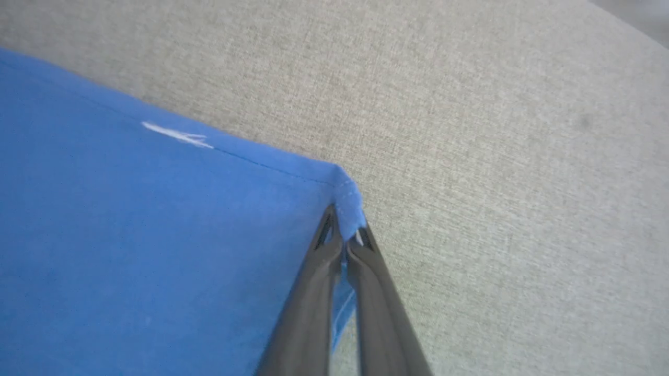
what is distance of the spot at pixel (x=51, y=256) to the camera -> 9.6 centimeters
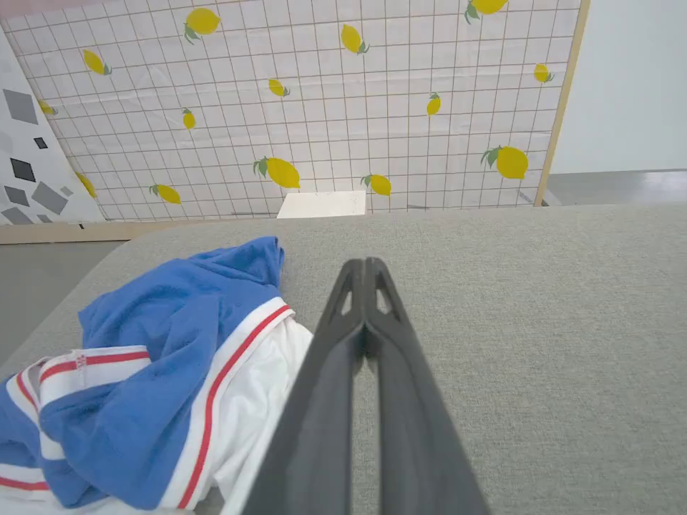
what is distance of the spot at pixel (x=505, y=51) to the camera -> 71.6 centimeters
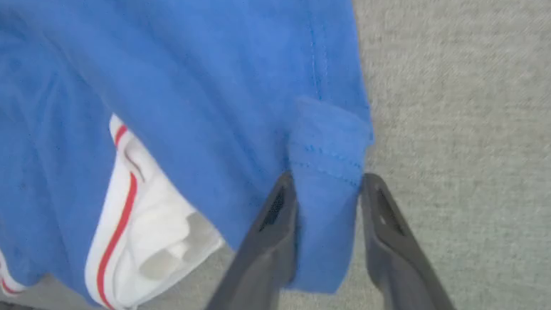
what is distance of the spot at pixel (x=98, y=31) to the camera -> 13.7 centimeters
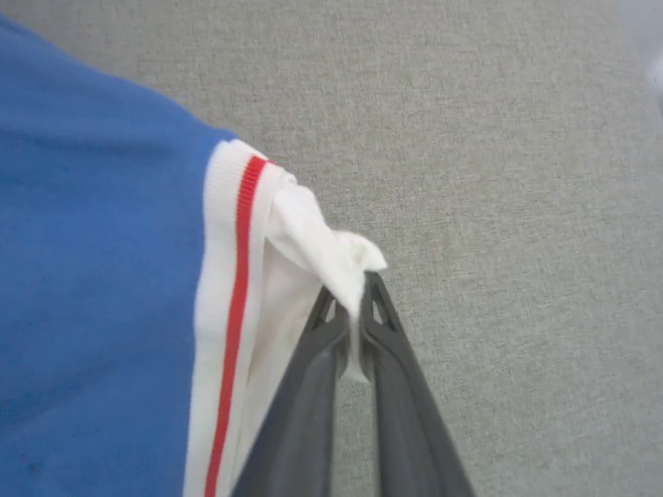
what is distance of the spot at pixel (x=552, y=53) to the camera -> 18.7 centimeters
